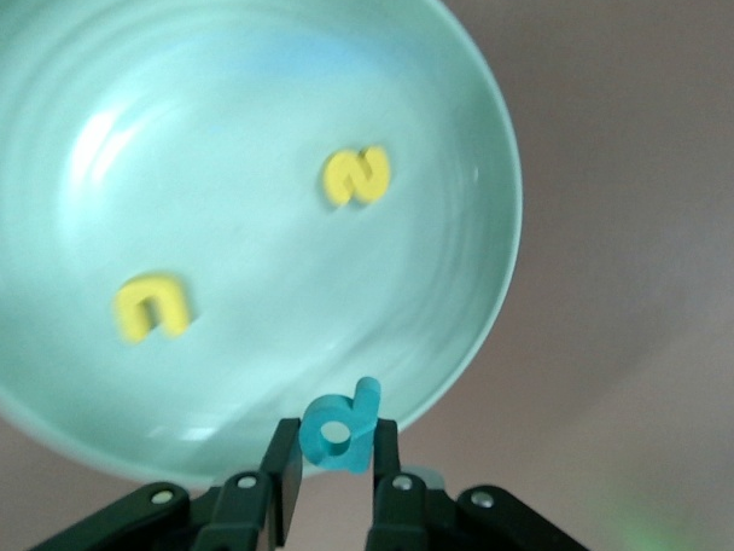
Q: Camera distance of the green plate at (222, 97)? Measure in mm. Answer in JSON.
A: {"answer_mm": 160}
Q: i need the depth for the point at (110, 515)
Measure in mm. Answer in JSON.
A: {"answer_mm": 104}
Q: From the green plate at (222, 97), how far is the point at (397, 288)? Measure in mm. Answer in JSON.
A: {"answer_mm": 101}
